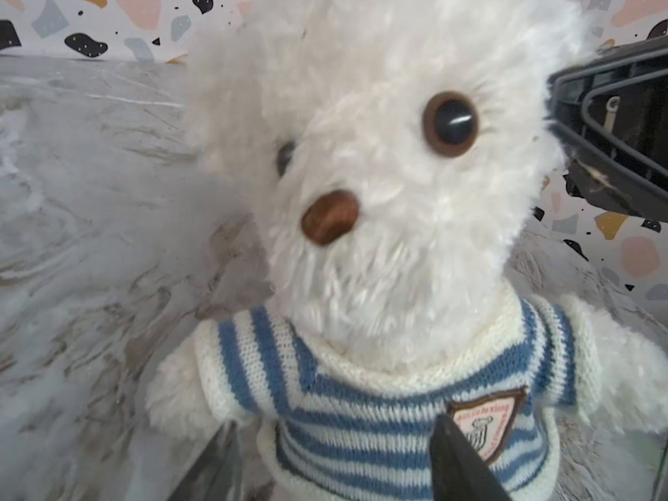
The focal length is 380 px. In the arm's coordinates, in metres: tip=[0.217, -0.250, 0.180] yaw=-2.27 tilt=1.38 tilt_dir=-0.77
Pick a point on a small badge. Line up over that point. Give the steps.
Small badge: pixel (484, 420)
Going straight down, the gripper lands: below the image
Error right in the image ≈ 0.074 m
Error up in the image ≈ 0.031 m
Image right, in the arm's axes = (cos(yaw), sin(yaw)) = (cos(-2.27), sin(-2.27)) = (-0.644, -0.765)
Image up, in the arm's axes = (-sin(yaw), cos(yaw)) = (0.765, -0.644)
Move = error right · image right + error up · image up = 0.074 · (-0.644, -0.765) + 0.031 · (0.765, -0.644) = (-0.024, -0.077) m
New position = tip + move = (0.217, -0.250) + (-0.024, -0.077) = (0.193, -0.327) m
Length of the move = √((-0.024)² + (-0.077)²) = 0.081 m
Lined up before moving (within 0.02 m)? 0.081 ≥ 0.02, so no
